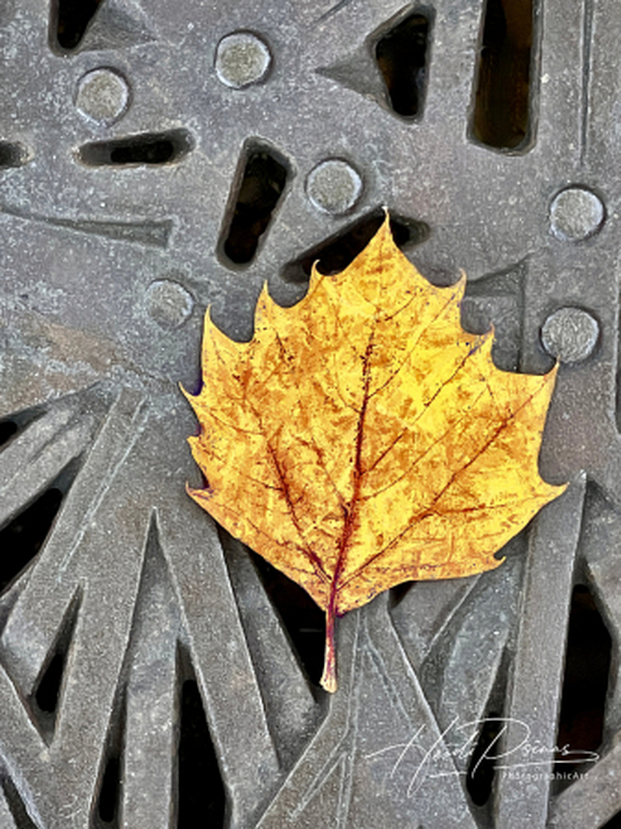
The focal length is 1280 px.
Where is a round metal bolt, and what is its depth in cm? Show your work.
Location: (570, 334)
Edges: (544, 343), (597, 325)
Size in the image = √((597 - 544)² + (343 - 325)²) = 56 px
Physical size ≈ 1.8 cm
Depth = focal length × physical size / size in the image = 1280 × 1.8 / 56 = 41.1 cm
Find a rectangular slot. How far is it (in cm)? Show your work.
Location: (253, 203)
Edges: (234, 264), (271, 150)
Size in the image = √((271 - 234)² + (264 - 150)²) = 120 px
Physical size ≈ 4.2 cm
Depth = focal length × physical size / size in the image = 1280 × 4.2 / 120 = 44.8 cm
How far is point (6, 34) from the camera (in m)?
0.416
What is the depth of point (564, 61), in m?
0.409
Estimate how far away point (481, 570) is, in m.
0.405
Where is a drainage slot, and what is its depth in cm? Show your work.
Location: (583, 682)
Edges: (577, 769), (588, 590)
Size in the image = √((588 - 577)² + (769 - 590)²) = 179 px
Physical size ≈ 6.3 cm
Depth = focal length × physical size / size in the image = 1280 × 6.3 / 179 = 45.1 cm
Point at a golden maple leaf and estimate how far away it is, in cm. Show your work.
Location: (369, 435)
Edges: (203, 365), (538, 509)
Size in the image = √((538 - 203)² + (509 - 365)²) = 365 px
Physical size ≈ 11.3 cm
Depth = focal length × physical size / size in the image = 1280 × 11.3 / 365 = 39.6 cm
